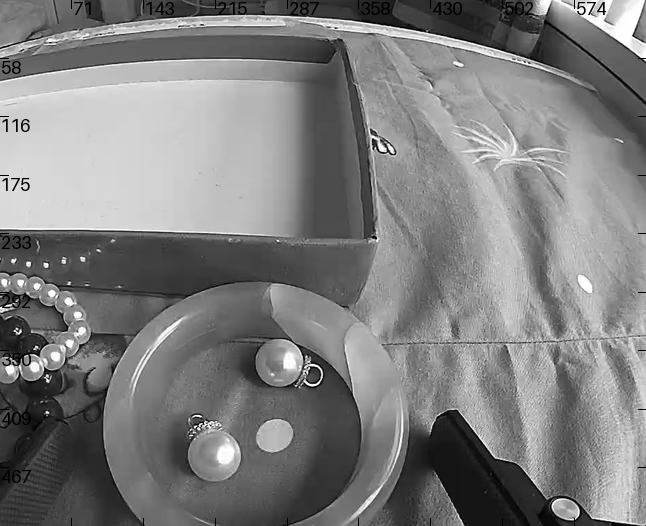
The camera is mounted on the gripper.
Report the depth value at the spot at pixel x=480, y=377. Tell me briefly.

Estimated at 12.9 cm.

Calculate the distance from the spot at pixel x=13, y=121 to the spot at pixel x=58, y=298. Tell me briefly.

~16.6 cm

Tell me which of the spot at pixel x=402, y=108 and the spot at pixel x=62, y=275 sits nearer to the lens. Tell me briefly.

Should be the spot at pixel x=62, y=275.

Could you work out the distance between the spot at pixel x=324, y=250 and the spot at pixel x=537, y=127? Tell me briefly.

About 22.6 cm apart.

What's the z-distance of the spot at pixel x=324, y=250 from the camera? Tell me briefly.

I'd say 12.0 cm.

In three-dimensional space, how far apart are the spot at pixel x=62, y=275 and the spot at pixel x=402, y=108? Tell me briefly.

My estimate is 20.3 cm.

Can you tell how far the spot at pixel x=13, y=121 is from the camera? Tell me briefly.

About 20.4 cm from the camera.

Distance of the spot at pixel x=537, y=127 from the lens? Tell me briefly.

The depth is 26.1 cm.

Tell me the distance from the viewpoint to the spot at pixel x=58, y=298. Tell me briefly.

Somewhere near 12.2 cm.

